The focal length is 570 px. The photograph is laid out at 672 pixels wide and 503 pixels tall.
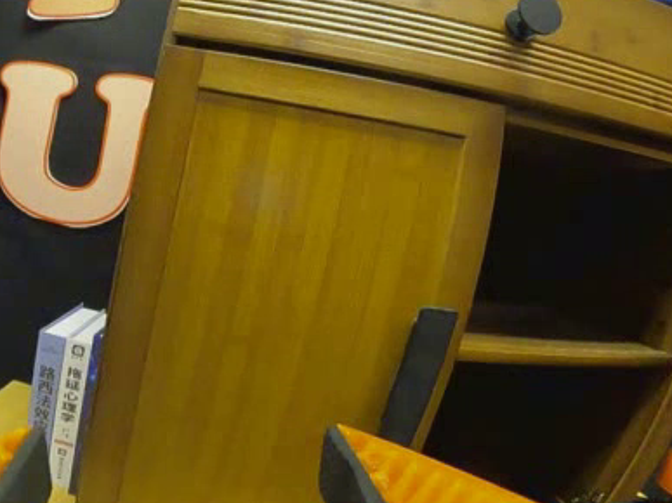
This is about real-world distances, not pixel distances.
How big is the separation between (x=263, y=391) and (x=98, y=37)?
2.529 ft

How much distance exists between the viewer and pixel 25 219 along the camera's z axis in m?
0.887

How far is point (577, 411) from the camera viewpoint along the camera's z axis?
643mm

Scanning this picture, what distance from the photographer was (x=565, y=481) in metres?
0.611

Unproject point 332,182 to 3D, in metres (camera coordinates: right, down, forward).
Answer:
(-0.002, -0.055, 0.397)

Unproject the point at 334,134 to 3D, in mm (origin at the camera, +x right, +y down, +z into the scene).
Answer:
(0, -95, 392)

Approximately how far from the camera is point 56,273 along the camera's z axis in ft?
3.002

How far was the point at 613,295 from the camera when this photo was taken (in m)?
0.614

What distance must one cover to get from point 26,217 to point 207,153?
0.688 m

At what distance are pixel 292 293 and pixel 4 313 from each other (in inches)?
31.36

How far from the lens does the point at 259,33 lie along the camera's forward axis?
0.370 meters

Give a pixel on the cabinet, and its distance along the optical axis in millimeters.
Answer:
(403, 222), 411 millimeters

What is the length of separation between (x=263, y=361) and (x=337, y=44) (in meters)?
0.273

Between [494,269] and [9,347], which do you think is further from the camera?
[9,347]

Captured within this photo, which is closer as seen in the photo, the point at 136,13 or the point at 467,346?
the point at 467,346

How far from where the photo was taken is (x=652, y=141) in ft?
1.467

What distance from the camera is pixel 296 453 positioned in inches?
16.95

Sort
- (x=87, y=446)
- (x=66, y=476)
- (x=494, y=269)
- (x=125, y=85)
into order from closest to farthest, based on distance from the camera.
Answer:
(x=87, y=446) → (x=66, y=476) → (x=494, y=269) → (x=125, y=85)
